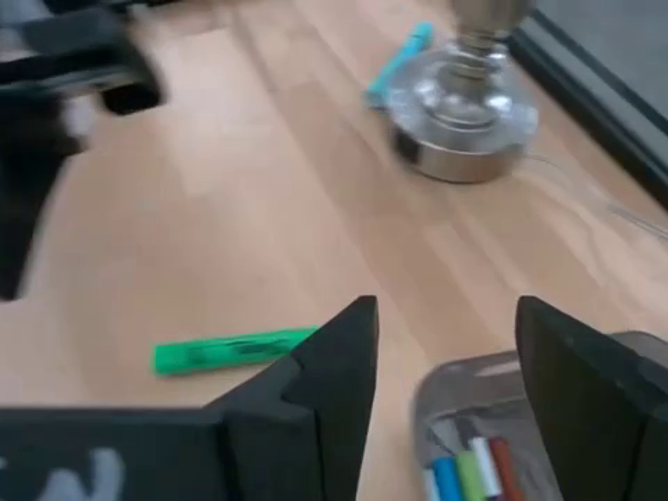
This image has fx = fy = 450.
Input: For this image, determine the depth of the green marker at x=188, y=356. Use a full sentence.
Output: The green marker at x=188, y=356 sits 26.3 centimeters from the camera.
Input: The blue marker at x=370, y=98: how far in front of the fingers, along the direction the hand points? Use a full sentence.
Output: Projected onto the approach axis, the distance from the fingertips to the blue marker at x=370, y=98 comes to 33.8 centimeters.
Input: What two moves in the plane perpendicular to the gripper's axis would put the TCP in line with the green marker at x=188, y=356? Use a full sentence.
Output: The sideways and vertical offset from the gripper's axis to the green marker at x=188, y=356 is 13.3 centimeters left and 9.4 centimeters down.
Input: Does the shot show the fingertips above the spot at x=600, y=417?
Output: Yes.
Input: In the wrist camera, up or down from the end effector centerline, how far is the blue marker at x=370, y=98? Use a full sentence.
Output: The up/down offset of the blue marker at x=370, y=98 from the tool axis, in the gripper's own frame, is 4.1 centimeters up.
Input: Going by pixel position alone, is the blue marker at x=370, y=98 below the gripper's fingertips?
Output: No.
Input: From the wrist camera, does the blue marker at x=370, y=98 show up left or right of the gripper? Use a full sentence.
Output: With respect to the fingers, the blue marker at x=370, y=98 is located on the left.
